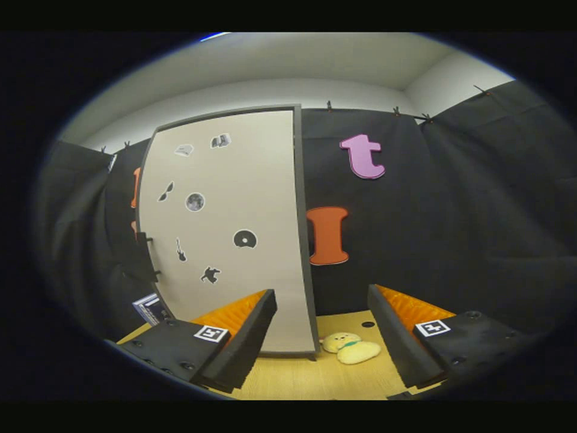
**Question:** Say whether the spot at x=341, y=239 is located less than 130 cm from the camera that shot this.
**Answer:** Yes

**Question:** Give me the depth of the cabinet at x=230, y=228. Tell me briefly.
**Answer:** 41.3 cm.

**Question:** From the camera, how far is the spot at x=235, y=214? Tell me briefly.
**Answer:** Looks like 41.3 cm.

